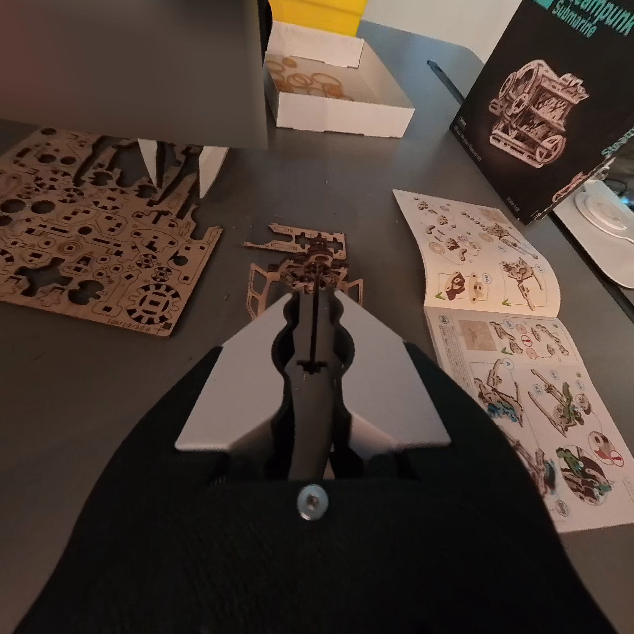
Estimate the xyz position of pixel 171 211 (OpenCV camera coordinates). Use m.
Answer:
(-0.112, -0.081, 0.205)

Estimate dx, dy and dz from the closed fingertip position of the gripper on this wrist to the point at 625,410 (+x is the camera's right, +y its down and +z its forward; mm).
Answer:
(254, 89, 64)

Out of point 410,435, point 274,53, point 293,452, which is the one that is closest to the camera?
point 410,435

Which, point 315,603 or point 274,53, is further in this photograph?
point 274,53

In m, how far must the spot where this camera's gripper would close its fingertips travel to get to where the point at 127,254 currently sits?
0.133

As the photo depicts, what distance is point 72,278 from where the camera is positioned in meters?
0.166

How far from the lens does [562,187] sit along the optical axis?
271 millimetres

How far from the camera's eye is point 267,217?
0.757ft

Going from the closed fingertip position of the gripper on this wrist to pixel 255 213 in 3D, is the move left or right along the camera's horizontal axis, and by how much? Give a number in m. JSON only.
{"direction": "left", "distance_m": 0.051}

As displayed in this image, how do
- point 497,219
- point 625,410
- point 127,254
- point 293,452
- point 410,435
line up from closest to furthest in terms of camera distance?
point 410,435, point 293,452, point 127,254, point 625,410, point 497,219

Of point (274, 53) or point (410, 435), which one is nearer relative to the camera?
point (410, 435)

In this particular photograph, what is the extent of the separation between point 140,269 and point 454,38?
11.673 feet

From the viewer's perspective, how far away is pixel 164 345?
162 millimetres

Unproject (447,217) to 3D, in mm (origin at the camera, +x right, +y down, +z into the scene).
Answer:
(136, -104, 277)

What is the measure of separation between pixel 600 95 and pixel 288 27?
371 millimetres

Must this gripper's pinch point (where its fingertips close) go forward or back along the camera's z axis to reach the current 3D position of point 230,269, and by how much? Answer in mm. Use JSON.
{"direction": "forward", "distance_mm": 44}

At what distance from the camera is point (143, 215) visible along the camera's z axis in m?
0.199

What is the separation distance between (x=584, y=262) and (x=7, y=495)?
507 mm

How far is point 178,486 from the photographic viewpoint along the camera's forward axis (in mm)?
56

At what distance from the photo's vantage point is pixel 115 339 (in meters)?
0.157

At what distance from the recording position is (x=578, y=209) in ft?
1.169

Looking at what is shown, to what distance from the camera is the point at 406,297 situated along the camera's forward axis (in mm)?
223

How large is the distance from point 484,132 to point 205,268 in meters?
0.388

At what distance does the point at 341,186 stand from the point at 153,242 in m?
0.185

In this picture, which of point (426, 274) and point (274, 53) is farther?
point (274, 53)

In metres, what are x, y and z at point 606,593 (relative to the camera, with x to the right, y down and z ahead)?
(0.164, 0.157, 0.151)

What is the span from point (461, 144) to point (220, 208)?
14.19 inches
